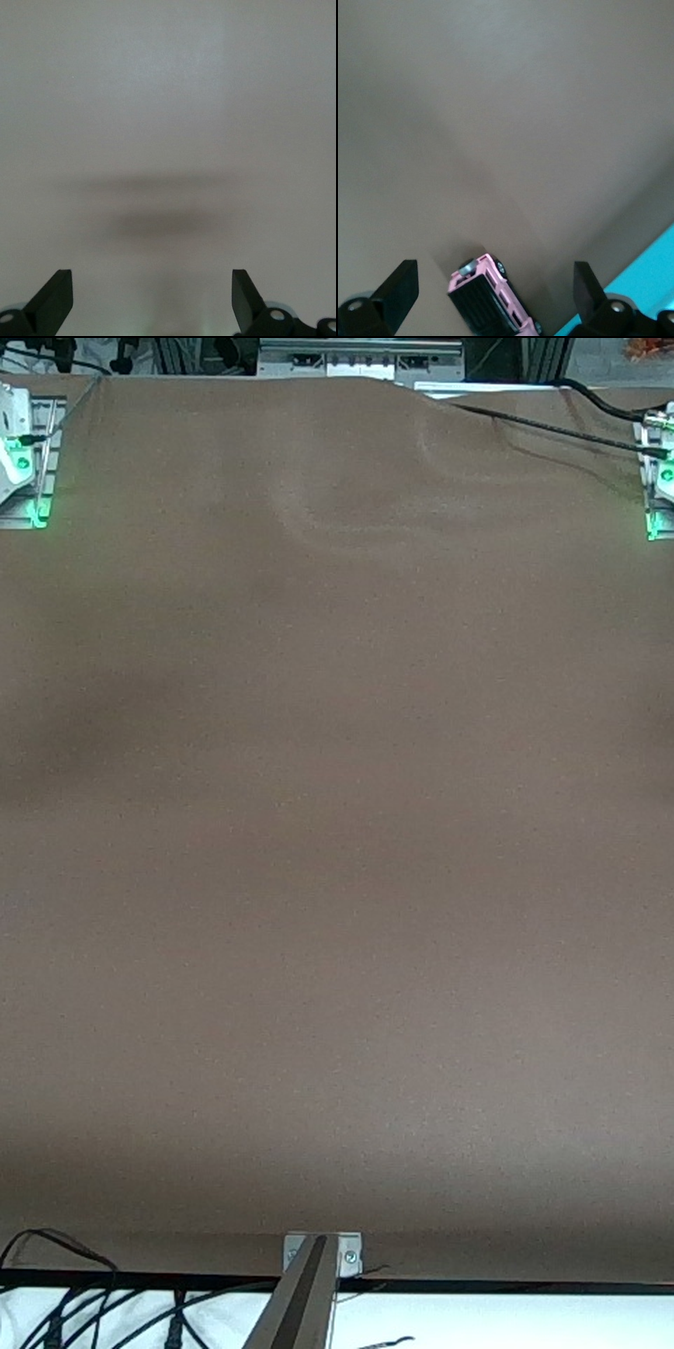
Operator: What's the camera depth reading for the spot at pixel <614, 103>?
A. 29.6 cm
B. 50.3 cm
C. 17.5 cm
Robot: A.
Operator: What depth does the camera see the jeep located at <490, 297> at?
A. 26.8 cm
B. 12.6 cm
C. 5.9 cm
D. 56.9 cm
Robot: A.
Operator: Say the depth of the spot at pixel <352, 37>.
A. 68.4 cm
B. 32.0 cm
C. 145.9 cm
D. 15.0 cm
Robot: B.
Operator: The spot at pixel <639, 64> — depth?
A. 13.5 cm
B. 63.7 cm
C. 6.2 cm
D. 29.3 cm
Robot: D.
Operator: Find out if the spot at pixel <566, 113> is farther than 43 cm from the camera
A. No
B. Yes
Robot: A.
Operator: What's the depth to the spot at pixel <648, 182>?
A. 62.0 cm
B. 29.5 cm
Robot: B.
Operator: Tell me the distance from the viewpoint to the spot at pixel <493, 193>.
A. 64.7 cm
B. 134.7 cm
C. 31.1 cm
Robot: C.
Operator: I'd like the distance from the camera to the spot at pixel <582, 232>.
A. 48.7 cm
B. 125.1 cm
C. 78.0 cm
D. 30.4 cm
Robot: D.
